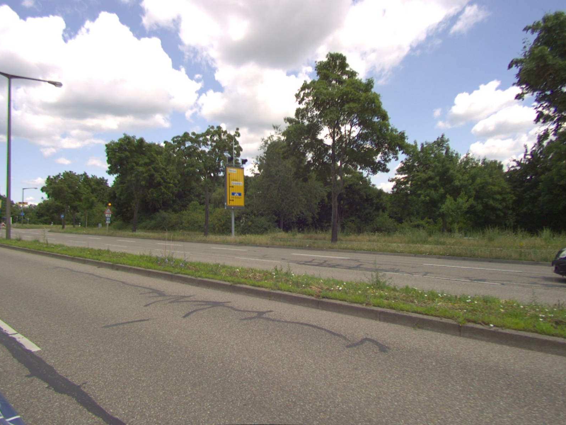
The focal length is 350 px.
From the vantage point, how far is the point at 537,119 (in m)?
13.6

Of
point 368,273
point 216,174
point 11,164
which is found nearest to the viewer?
point 368,273

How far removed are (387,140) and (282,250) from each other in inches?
336

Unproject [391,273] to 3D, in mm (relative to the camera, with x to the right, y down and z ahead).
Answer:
(3140, 1728, 10420)

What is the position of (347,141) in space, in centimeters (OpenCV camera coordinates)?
(366, -389, 2026)

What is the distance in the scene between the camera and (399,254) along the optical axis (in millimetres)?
17158

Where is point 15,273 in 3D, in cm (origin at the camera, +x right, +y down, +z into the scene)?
(-759, 169, 963)

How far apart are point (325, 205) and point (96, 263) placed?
33.8 metres

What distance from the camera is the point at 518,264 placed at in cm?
1415

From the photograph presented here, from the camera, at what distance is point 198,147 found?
29756 mm

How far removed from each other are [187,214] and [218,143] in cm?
1811

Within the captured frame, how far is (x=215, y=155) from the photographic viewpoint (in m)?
29.1

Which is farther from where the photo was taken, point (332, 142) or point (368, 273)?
point (332, 142)

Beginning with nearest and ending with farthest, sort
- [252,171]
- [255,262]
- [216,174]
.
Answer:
[255,262]
[216,174]
[252,171]

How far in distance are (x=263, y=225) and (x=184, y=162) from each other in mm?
9767

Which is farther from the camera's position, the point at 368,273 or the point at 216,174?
the point at 216,174

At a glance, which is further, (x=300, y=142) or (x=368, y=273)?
(x=300, y=142)

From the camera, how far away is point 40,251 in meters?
14.4

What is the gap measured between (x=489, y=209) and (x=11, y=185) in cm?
3886

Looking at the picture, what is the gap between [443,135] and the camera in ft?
121

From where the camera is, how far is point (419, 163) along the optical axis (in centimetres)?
3660

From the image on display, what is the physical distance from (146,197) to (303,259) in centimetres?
3047

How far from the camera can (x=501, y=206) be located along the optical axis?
112 feet
